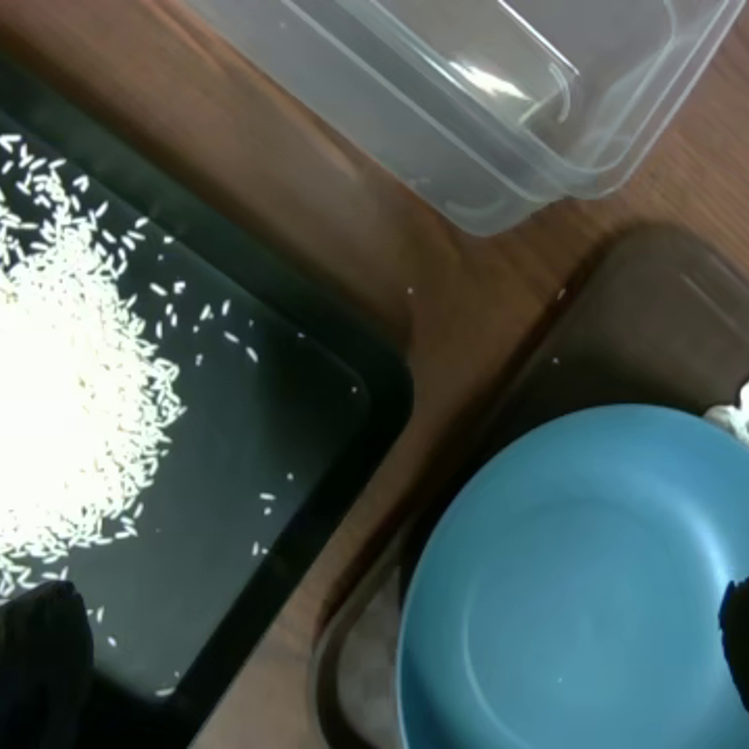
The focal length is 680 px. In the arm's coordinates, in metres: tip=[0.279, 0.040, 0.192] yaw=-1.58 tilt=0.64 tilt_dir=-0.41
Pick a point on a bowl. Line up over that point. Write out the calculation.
Bowl: pixel (606, 562)
Going straight down, the gripper lands at: (265, 512)
Gap right in the picture ≈ 0.158 m
Gap up in the picture ≈ -0.024 m
Picture right, in the arm's axes = (cos(yaw), sin(yaw)) = (cos(-1.58), sin(-1.58)) = (-0.009, -1.000)
Picture up, in the arm's axes = (-sin(yaw), cos(yaw)) = (1.000, -0.009)
Move = gap right × picture right + gap up × picture up = 0.158 × (-0.009, -1.000) + (-0.024) × (1.000, -0.009) = (-0.025, -0.158) m
New position = tip + move = (0.279, 0.040) + (-0.025, -0.158) = (0.254, -0.118) m
Distance to move = √((-0.025)² + (-0.158)²) = 0.160 m
Already lined up (within 0.02 m)? 0.160 ≥ 0.02, so no
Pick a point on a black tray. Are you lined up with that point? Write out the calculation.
Black tray: pixel (325, 385)
Going straight down, the gripper lands at: (265, 512)
Gap right in the picture ≈ 0.024 m
Gap up in the picture ≈ 0.054 m
Picture right, in the arm's axes = (cos(yaw), sin(yaw)) = (cos(-1.58), sin(-1.58)) = (-0.009, -1.000)
Picture up, in the arm's axes = (-sin(yaw), cos(yaw)) = (1.000, -0.009)
Move = gap right × picture right + gap up × picture up = 0.024 × (-0.009, -1.000) + 0.054 × (1.000, -0.009) = (0.054, -0.024) m
New position = tip + move = (0.279, 0.040) + (0.054, -0.024) = (0.333, 0.016) m
Distance to move = √(0.054² + (-0.024)²) = 0.059 m
Lined up (within 0.02 m)? 0.059 ≥ 0.02, so no
